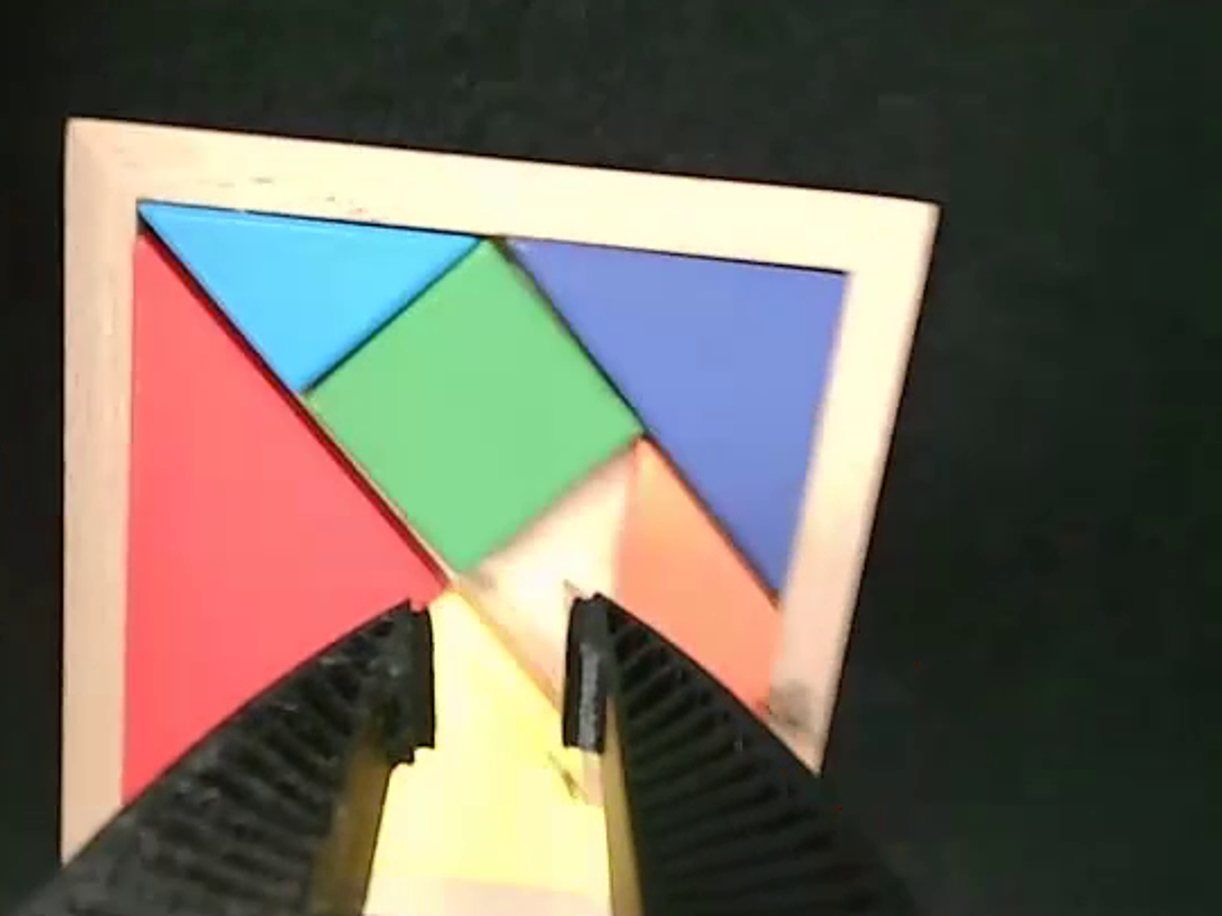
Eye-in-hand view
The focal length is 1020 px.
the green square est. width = 0.038 meters
